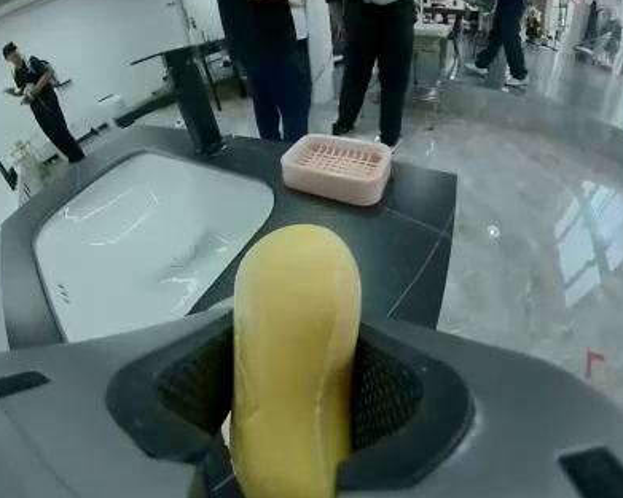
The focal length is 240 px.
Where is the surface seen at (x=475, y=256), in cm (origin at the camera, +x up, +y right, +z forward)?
(-6.7, 78.2, 106.9)

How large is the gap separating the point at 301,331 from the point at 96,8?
5.311 m

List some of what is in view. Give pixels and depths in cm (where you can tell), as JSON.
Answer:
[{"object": "dish", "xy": [336, 171]}, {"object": "counter", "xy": [403, 237], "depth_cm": 23.2}]

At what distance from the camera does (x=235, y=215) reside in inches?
11.07

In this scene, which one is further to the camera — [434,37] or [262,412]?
[434,37]

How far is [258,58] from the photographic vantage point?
0.867 metres

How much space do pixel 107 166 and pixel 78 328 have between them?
1.303 ft

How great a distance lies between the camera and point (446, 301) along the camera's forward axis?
0.980 metres

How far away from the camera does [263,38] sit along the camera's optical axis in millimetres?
797

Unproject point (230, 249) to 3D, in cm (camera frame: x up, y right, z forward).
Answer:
(-0.2, -8.7, 25.2)

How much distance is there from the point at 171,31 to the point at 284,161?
5577 millimetres

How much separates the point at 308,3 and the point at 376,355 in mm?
2728

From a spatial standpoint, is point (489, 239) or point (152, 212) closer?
point (152, 212)

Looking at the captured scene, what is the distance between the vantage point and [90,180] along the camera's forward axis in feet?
1.267

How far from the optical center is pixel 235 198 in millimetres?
299

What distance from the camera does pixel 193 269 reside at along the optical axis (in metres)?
0.241

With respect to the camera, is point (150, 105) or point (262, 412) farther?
point (150, 105)

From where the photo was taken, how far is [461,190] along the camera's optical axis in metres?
1.312
